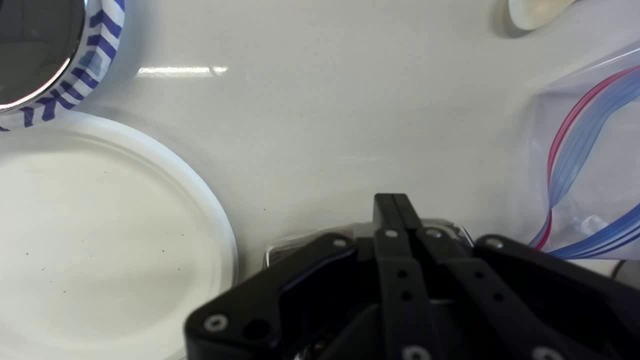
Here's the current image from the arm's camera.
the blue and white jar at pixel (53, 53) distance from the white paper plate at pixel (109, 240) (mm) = 143
